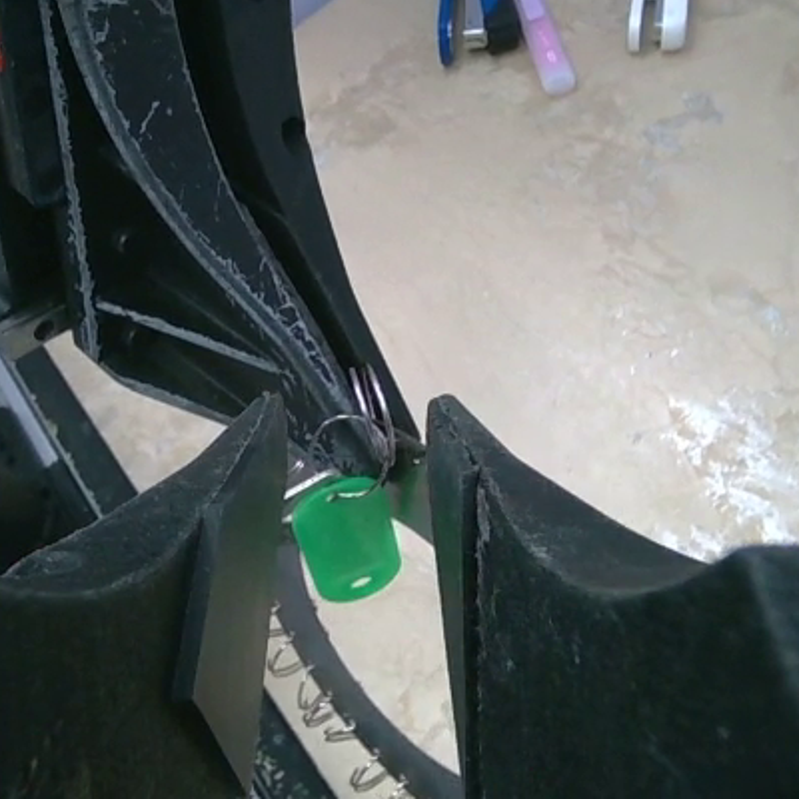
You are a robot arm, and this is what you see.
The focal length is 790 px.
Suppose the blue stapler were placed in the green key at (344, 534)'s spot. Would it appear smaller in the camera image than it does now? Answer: No.
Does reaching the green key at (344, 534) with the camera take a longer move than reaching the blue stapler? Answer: No.
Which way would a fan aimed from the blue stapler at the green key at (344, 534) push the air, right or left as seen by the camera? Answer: Left.
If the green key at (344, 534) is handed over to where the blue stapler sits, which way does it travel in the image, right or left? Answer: Right.
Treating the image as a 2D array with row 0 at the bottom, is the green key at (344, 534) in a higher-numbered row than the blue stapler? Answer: No.
